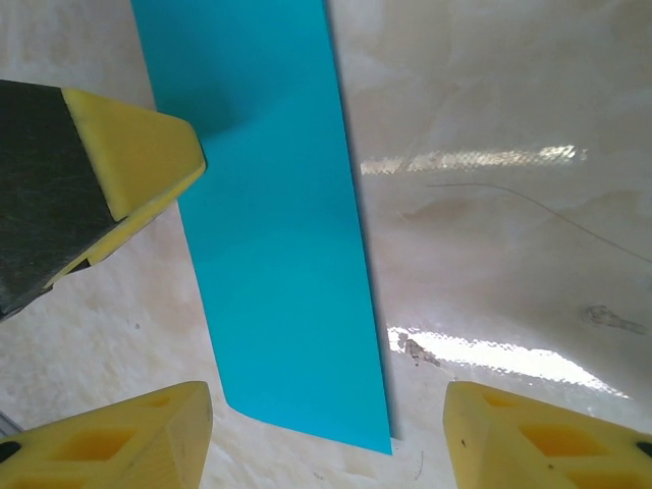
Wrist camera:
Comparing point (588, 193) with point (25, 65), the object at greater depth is point (25, 65).
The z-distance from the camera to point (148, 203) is 3.9 in.
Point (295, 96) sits 5.3 in from the camera.
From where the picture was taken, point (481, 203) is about 4.3 in away.
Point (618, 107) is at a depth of 3.4 in.
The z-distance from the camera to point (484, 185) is 4.2 in.
